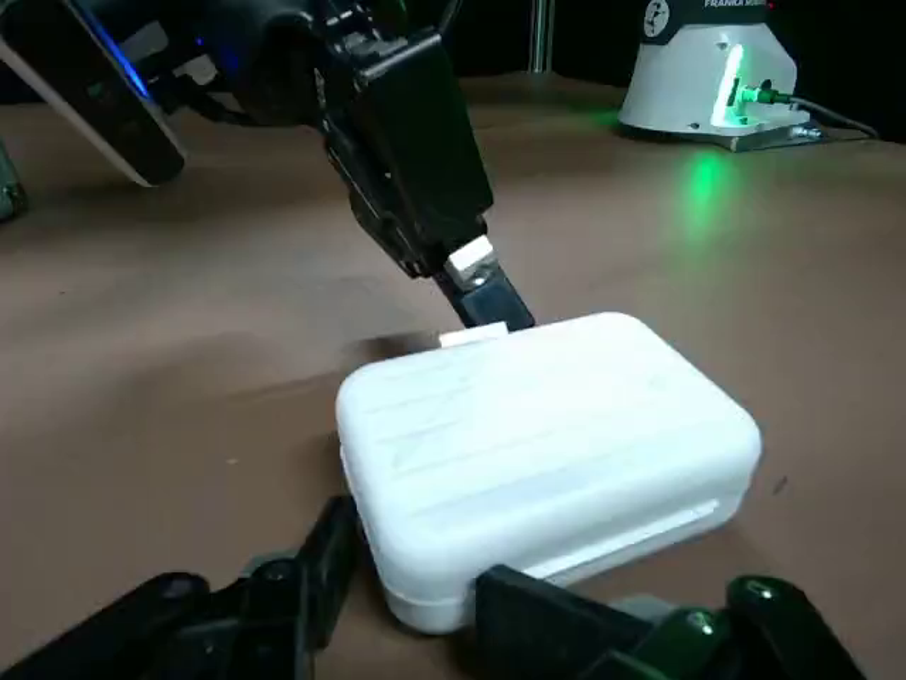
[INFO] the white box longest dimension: 10.3 cm
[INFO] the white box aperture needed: 7.2 cm
